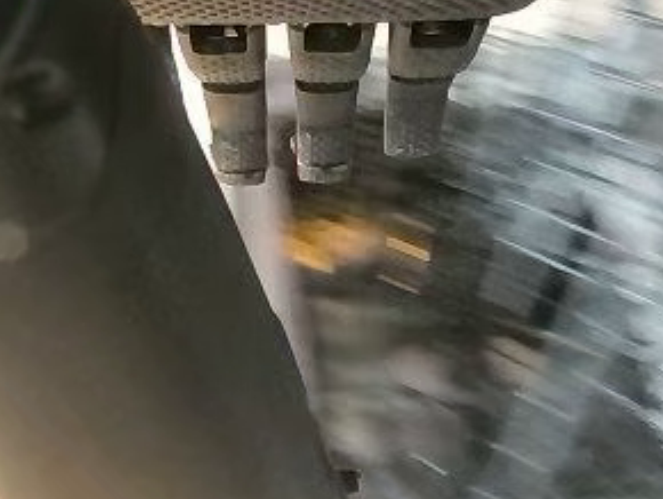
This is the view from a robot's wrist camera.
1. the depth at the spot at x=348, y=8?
88 millimetres
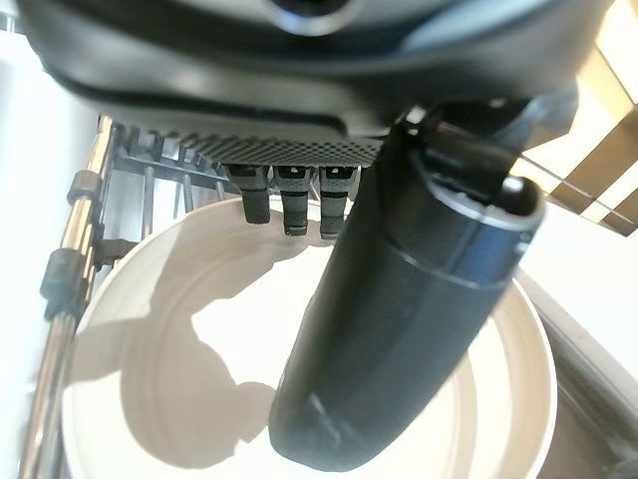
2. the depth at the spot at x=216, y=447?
136 millimetres
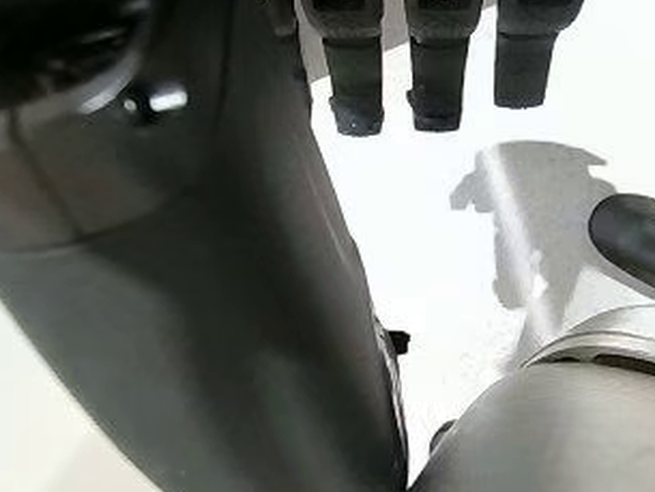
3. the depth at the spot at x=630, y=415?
80 millimetres
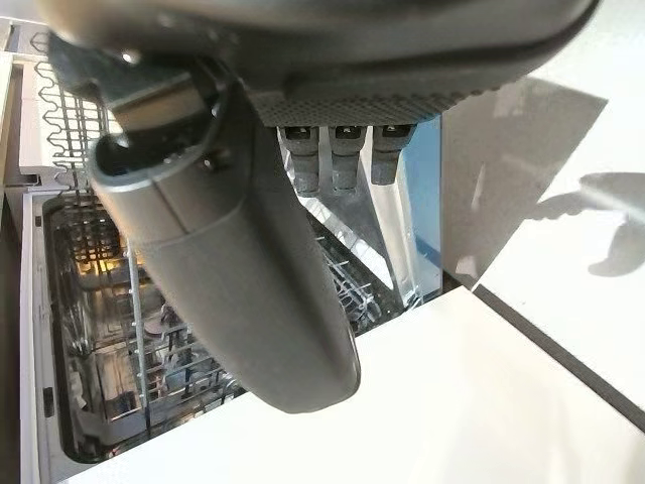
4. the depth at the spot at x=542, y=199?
533 millimetres
